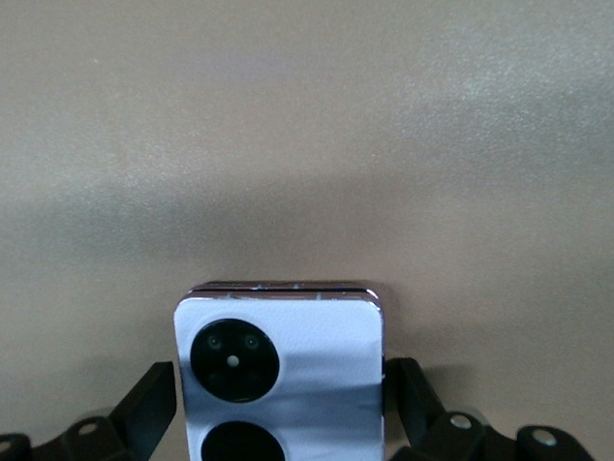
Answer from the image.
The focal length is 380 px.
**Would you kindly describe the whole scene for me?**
A pale, white or light blue device that looks like a folding phone is at the bottom of the view, between two black gripper fingers. Behind it is a plain beige-grey surface with soft shadows and a slight sheen.

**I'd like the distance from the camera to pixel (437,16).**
11.7 centimetres.

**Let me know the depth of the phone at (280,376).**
12.7 centimetres.

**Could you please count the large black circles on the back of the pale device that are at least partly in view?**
There are two large black circles in view.

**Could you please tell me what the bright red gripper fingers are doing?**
The gripper fingers are black, not red.

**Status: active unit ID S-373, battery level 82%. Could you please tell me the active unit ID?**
The active unit ID is S-373.

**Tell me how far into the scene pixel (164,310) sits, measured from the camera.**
14.9 centimetres.

